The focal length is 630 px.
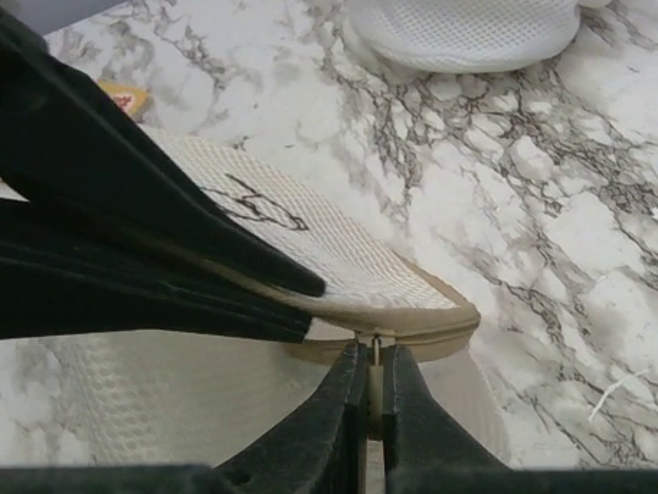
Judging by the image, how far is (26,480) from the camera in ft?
0.116

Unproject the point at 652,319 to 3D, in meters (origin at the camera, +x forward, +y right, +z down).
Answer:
(0.301, 0.166, 0.037)

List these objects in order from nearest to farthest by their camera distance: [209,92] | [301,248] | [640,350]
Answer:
[301,248], [640,350], [209,92]

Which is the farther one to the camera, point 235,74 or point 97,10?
point 97,10

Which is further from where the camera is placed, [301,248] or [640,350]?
[640,350]

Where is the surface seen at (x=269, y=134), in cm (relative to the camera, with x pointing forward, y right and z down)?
(45.3, -4.0, -7.9)

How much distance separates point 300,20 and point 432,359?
43.2 centimetres

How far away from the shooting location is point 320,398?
106mm

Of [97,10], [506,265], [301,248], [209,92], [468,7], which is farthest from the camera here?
[97,10]

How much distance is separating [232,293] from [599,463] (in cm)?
21.7

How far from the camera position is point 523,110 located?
41.2 cm

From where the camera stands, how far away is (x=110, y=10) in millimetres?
605

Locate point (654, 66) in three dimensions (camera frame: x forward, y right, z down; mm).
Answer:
(409, 223, -124)

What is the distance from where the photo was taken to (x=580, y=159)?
375 mm

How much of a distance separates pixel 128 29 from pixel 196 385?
0.483 m

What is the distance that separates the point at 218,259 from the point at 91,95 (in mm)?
36

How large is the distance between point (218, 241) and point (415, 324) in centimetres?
5.5

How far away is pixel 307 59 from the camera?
0.497m

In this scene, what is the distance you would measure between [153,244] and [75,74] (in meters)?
0.030

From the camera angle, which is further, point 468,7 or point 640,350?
point 468,7

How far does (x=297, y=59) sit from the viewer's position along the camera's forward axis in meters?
0.500

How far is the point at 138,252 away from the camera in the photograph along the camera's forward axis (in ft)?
0.378

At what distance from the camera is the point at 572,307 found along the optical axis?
31.6 centimetres
